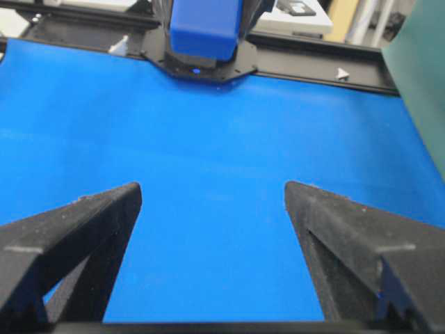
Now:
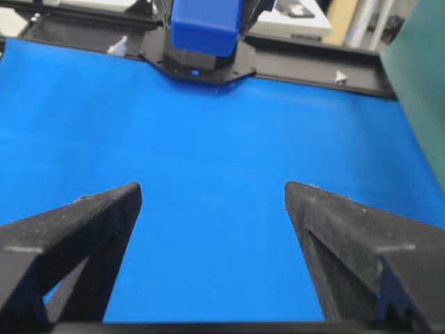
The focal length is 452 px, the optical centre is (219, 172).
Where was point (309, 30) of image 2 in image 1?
[310, 27]
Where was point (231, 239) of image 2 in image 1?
[234, 237]
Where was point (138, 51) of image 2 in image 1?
[139, 50]
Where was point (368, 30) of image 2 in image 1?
[370, 27]
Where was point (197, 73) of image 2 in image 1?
[199, 71]
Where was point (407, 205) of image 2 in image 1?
[410, 202]
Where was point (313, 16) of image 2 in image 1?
[315, 14]
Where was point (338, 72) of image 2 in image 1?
[340, 69]
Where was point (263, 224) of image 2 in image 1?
[266, 222]
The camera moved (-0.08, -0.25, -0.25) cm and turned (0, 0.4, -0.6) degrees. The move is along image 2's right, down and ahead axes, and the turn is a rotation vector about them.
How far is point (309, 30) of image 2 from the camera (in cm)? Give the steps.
Same point in image 1: (310, 27)
Lens distortion: small
Corrected for the turn = (310, 27) rotated by (0, -0.4, 0.6) degrees = (308, 28)
Parallax in y = 28 - 30 = -2 px, too small to triangulate
Depth ≈ 109.8 cm
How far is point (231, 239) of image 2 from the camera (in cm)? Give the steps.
Same point in image 1: (234, 237)
Lens distortion: small
Corrected for the turn = (234, 237) rotated by (0, -0.4, 0.6) degrees = (230, 237)
Parallax in y = 237 - 239 = -2 px, too small to triangulate
Depth ≈ 50.6 cm
